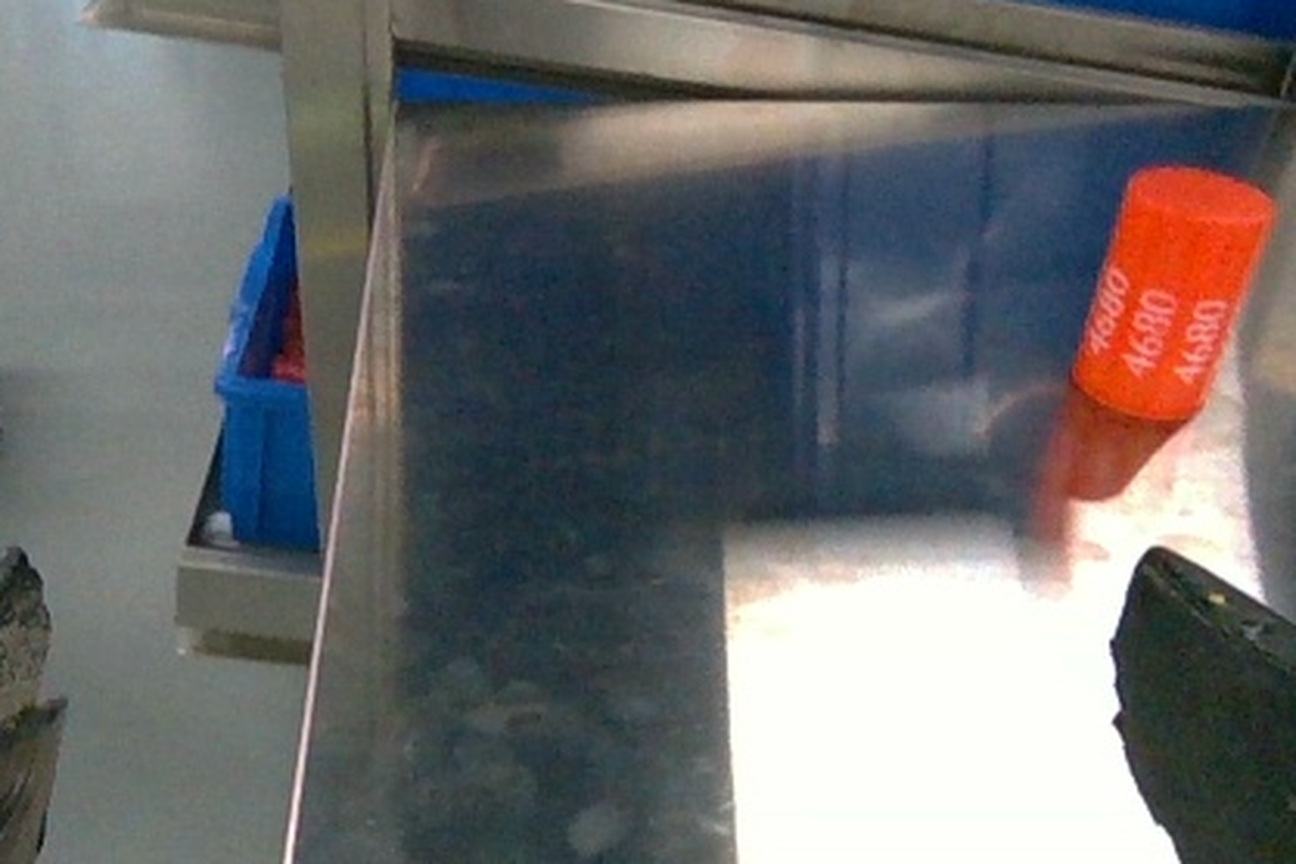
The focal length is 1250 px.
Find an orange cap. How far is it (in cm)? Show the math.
Location: (1188, 237)
Opposite edges: (1131, 411), (1210, 172)
Size in pixels = √((1210 − 1131)² + (411 − 172)²) = 252 px
Physical size ≈ 9.1 cm
Distance = focal length × physical size / size in pixels = 1250 × 9.1 / 252 = 45.1 cm
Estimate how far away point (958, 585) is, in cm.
38.0
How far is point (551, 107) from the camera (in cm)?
72.8
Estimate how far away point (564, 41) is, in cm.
74.5
